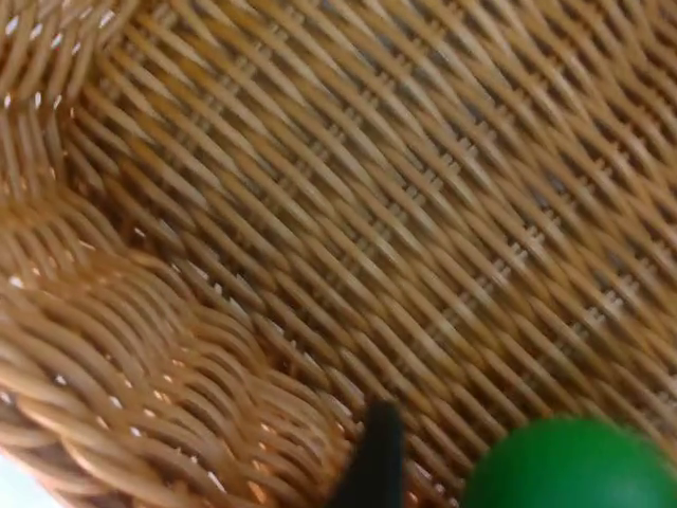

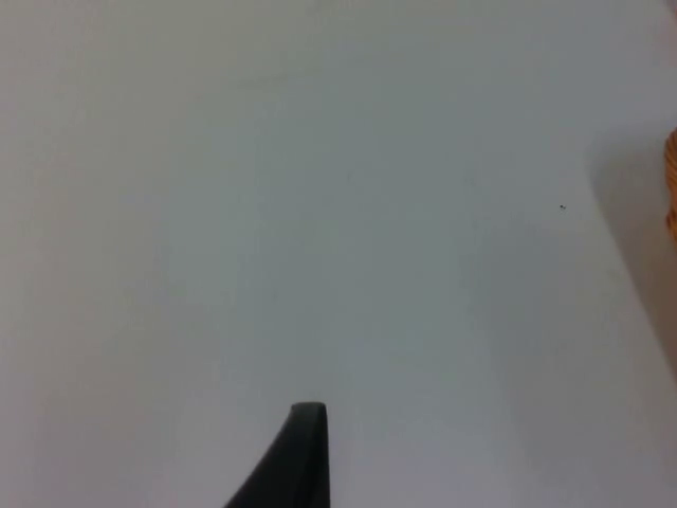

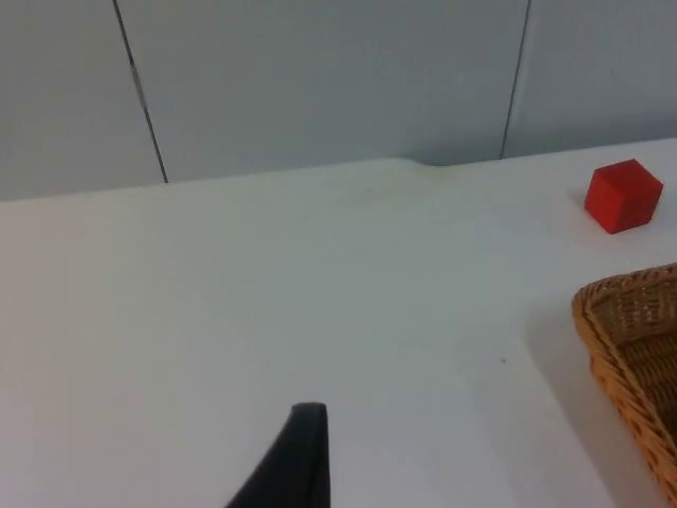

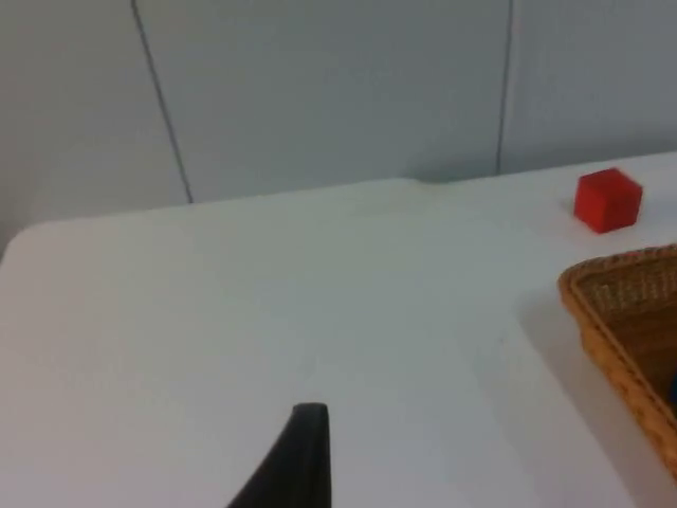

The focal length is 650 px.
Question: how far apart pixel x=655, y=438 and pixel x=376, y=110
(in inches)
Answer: 18.6 in

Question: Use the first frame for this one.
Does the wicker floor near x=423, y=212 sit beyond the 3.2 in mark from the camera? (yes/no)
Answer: yes

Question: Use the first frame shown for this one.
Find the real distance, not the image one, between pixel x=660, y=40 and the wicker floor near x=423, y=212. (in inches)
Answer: 2.7 in

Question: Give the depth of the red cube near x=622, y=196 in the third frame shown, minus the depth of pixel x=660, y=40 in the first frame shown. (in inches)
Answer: 18.7 in

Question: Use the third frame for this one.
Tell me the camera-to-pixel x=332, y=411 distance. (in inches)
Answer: 20.6 in

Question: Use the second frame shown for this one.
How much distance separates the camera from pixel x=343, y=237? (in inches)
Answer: 17.8 in

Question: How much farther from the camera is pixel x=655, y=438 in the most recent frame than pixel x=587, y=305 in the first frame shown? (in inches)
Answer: 12.6 in

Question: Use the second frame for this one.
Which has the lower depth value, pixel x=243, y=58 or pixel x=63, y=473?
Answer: pixel x=63, y=473

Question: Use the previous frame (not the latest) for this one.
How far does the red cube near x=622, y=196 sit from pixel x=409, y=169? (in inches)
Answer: 9.1 in

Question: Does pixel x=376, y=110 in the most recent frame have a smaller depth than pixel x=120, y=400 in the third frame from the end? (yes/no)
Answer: no

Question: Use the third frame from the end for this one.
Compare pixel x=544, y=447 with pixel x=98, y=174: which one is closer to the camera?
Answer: pixel x=544, y=447

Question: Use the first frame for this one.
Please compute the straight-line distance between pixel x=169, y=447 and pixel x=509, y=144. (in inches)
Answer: 3.9 in

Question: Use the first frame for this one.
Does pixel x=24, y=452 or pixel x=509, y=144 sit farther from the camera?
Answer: pixel x=509, y=144

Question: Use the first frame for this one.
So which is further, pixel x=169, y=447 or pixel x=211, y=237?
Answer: pixel x=211, y=237

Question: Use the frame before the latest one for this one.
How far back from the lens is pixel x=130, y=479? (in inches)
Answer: 19.2 in

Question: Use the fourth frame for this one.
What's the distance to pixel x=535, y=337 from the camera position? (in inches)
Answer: 23.7 in

